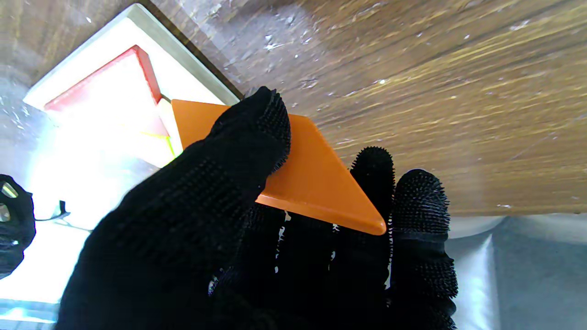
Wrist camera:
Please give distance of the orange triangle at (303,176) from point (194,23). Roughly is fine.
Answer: 92 millimeters
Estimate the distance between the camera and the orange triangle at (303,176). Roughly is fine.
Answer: 102 millimeters
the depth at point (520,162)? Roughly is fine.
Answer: 179 millimeters
